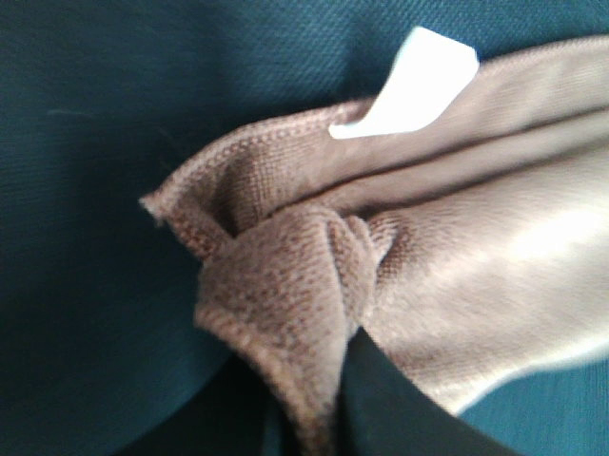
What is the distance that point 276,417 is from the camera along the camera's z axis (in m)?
0.070

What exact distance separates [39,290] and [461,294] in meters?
0.133

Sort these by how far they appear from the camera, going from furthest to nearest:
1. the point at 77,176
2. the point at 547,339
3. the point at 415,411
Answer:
the point at 547,339
the point at 77,176
the point at 415,411

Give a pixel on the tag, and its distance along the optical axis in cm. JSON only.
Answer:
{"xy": [420, 85], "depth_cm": 15.3}

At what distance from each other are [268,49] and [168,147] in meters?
0.043

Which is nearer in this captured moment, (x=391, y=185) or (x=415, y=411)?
(x=415, y=411)

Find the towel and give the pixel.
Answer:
[285, 286]

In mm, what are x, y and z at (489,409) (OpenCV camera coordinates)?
(78, 85, 199)

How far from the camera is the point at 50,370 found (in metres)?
0.135

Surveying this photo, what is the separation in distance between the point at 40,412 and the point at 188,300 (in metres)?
0.051

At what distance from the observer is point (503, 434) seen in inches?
8.07

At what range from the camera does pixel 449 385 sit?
0.160 meters

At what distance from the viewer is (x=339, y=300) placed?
0.089m

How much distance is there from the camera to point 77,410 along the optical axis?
0.456ft

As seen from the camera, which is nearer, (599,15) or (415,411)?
(415,411)

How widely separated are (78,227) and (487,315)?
0.138m

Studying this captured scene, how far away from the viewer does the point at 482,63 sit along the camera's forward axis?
0.562ft

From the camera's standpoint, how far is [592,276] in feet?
0.620

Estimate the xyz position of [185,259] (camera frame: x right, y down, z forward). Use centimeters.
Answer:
(-3.6, 1.6, 14.3)
